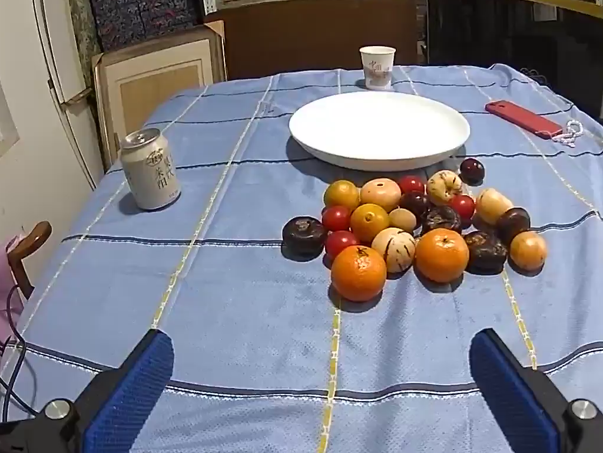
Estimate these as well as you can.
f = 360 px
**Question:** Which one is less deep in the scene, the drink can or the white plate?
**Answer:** the drink can

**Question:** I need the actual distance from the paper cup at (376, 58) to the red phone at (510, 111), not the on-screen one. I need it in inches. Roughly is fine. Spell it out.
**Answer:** eleven inches

